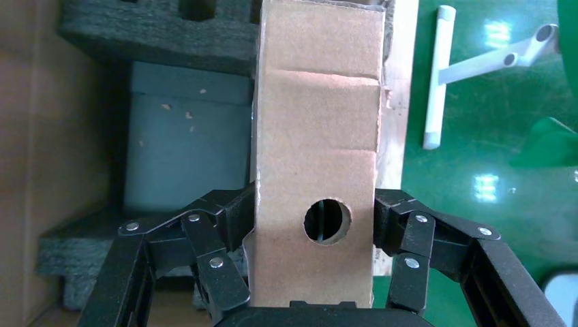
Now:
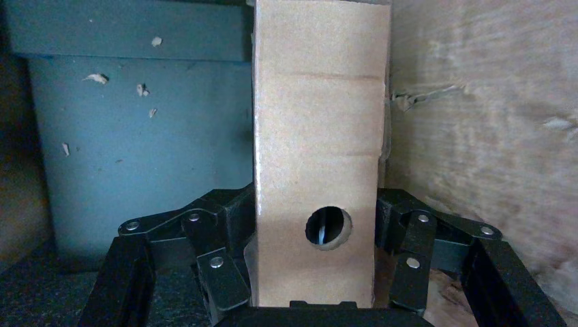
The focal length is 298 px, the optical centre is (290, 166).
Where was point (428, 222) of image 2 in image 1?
on the gripper
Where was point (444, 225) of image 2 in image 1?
on the gripper
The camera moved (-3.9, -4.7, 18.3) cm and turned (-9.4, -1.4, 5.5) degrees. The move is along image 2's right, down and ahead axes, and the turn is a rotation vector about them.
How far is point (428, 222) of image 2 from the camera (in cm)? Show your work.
Same point in image 1: it moves with the camera, so can't triangulate
Estimated depth: about 10.9 cm
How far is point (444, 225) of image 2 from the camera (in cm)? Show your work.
Same point in image 1: it moves with the camera, so can't triangulate
Estimated depth: about 11.1 cm
